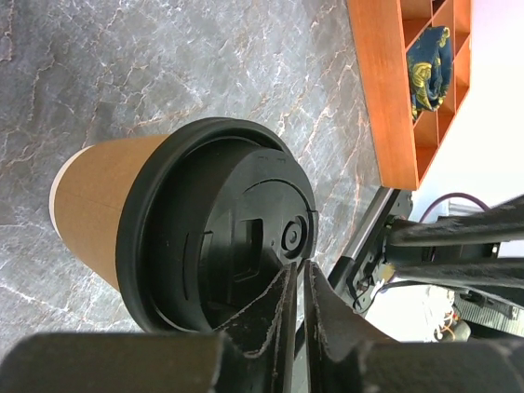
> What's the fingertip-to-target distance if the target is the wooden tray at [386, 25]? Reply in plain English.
The straight-line distance between the gripper tips and the wooden tray is 28.5cm.
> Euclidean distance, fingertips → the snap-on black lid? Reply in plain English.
The straight-line distance between the gripper tips and the snap-on black lid is 5.2cm.
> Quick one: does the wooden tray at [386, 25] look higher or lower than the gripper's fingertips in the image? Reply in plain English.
In the image, the wooden tray at [386, 25] appears higher than the gripper's fingertips.
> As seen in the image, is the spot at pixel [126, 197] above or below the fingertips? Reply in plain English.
The spot at pixel [126, 197] appears above the fingertips in the image.
